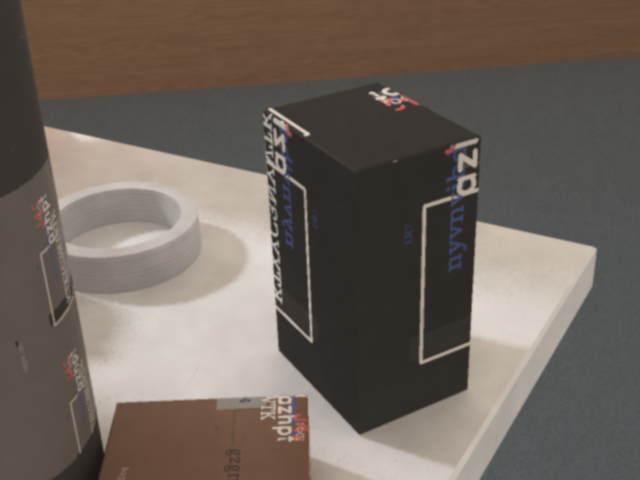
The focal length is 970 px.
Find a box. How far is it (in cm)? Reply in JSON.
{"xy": [373, 249], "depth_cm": 39.2}
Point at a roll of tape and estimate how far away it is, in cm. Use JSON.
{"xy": [136, 259], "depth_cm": 53.9}
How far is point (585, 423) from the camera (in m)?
1.78
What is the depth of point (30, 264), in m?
0.32
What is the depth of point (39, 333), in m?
0.34
